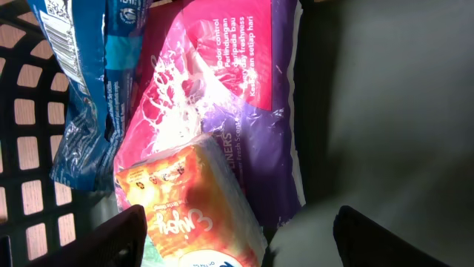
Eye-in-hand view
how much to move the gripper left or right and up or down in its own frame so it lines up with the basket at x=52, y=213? 15.6 cm to the left, 7.5 cm down.
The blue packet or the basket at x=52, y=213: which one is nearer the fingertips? The blue packet.
